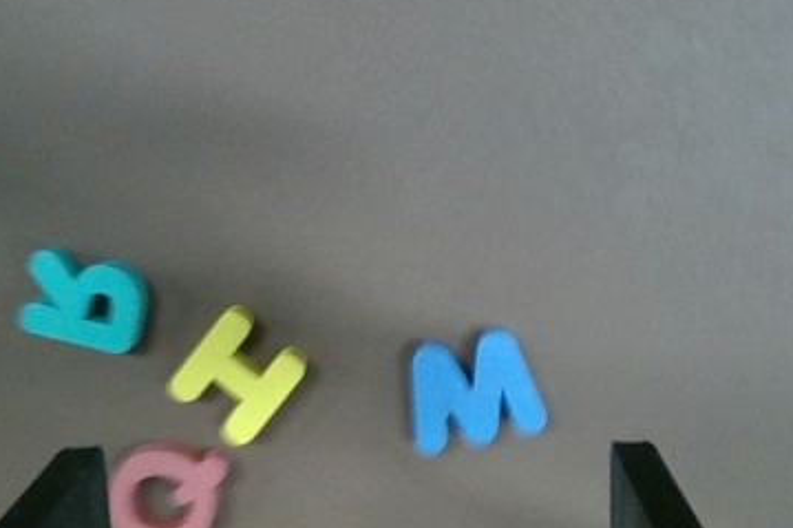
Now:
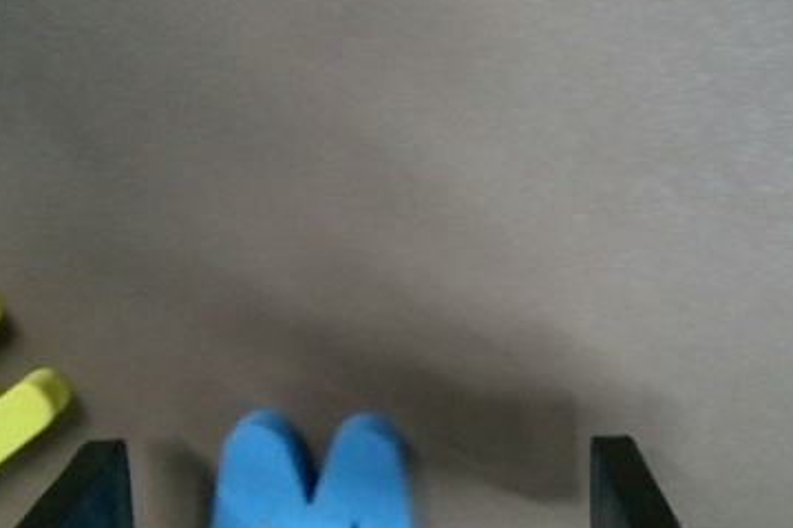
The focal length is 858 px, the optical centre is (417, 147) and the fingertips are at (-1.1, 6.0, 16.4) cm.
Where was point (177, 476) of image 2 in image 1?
[385, 393]
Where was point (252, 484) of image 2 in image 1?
[434, 384]
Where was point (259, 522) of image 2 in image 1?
[444, 405]
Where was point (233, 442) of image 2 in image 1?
[416, 362]
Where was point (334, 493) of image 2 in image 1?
[484, 380]
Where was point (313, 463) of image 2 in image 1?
[468, 365]
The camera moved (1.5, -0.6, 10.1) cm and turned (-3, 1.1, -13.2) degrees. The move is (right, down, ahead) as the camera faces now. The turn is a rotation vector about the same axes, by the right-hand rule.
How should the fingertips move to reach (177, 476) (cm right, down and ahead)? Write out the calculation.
In image 1: (385, 393)
Lens distortion: small
Without the rotation = (385, 393) rotated by (3, -1.1, 13.2) degrees = (320, 330)
Shift in y = 330 - 476 = -146 px
Pixels from centre = 330 - 147 = 183 px
Depth = (focal length × move down - pixels from centre × move ahead) / shift = (858 × (-0.6) - 183 × 10.1) / (-146) = (-514.8 - 1848.3) / (-146) = -2363.1 / (-146) = 16.2 cm
Right of the camera = (x - centre x) × depth / focal length = (177 - 417) × 16.2 / 858 = -4.5 cm
Down from the camera = (y - centre y) × depth / focal length = (476 - 147) × 16.2 / 858 = 6.2 cm
Offset = (right, down, depth) - fingertips = (-4.5, 6.2, 16.2) - (-1.1, 6.0, 16.4) = (-3.4, 0.2, -0.2) cm
Between the fingers? maybe
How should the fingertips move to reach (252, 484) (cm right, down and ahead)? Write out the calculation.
In image 1: (434, 384)
Lens distortion: small
Without the rotation = (434, 384) rotated by (3, -1.1, 13.2) degrees = (369, 333)
Shift in y = 333 - 484 = -151 px
Pixels from centre = 333 - 147 = 186 px
Depth = (focal length × move down - pixels from centre × move ahead) / shift = (858 × (-0.6) - 186 × 10.1) / (-151) = (-514.8 - 1878.6) / (-151) = -2393.4 / (-151) = 15.9 cm
Right of the camera = (x - centre x) × depth / focal length = (252 - 417) × 15.9 / 858 = -3.1 cm
Down from the camera = (y - centre y) × depth / focal length = (484 - 147) × 15.9 / 858 = 6.2 cm
Offset = (right, down, depth) - fingertips = (-3.1, 6.2, 15.9) - (-1.1, 6.0, 16.4) = (-2.0, 0.2, -0.5) cm
Between the fingers? maybe
